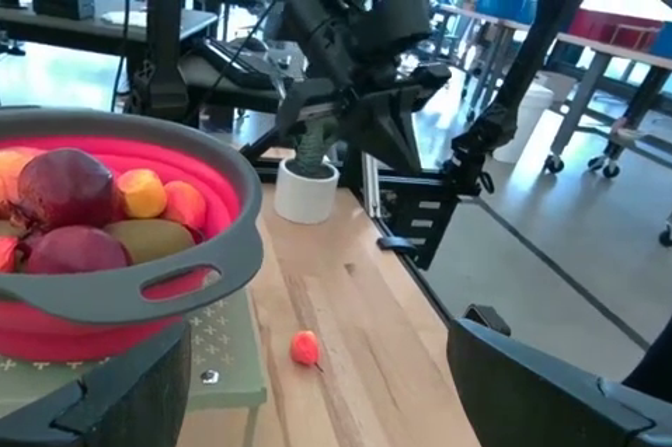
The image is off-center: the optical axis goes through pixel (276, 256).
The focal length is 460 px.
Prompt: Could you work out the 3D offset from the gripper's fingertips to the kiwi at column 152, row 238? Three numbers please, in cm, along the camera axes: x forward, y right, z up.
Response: (14.4, -7.9, 2.9)

